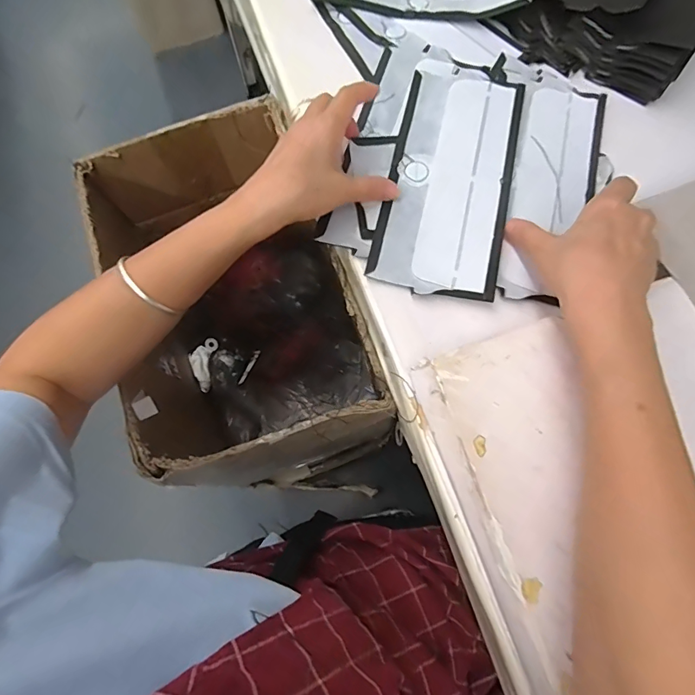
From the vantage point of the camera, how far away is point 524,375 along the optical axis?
0.32 m

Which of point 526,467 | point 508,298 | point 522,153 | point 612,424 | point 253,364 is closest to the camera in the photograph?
point 612,424

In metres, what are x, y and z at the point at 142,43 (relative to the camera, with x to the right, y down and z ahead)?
(-0.834, -1.238, 1.771)

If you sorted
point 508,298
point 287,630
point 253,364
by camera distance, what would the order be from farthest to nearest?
point 253,364, point 508,298, point 287,630

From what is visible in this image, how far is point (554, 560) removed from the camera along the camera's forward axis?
28.0 cm

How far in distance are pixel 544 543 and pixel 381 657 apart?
141 mm

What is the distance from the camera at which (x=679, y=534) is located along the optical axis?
0.21 m

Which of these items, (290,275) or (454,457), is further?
(290,275)

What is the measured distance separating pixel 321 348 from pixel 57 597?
38.5 cm

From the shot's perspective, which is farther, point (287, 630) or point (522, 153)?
point (522, 153)

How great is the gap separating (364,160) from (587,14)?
24.7 cm

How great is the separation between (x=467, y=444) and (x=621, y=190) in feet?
0.74

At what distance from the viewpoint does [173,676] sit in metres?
0.22

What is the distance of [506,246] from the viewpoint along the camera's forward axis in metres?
0.37

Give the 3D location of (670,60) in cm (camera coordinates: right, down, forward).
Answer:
(29.4, -26.1, 39.5)

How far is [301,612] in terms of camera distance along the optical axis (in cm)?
28.9

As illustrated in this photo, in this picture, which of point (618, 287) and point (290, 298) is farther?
point (290, 298)

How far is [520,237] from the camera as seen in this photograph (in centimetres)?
36.1

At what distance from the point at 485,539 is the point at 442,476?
51mm

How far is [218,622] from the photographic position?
0.25m

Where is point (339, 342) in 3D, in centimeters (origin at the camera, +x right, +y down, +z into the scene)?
(-1.1, -0.7, 58.4)

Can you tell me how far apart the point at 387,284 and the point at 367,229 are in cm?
5.6

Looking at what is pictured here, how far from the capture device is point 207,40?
136.5cm
